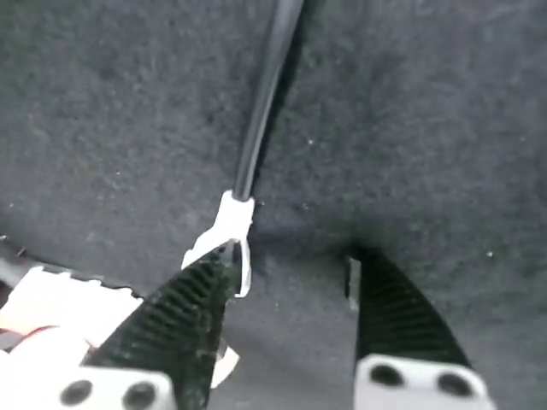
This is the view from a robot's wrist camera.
[INFO] nearer of the small white plug @ <225, 235> and point <403, 305>: Point <403, 305>
[INFO] direct distance the small white plug @ <225, 235>–point <133, 295>: 8 centimeters
[INFO] nearer of point <250, 191> and point <250, 277>: Point <250, 191>
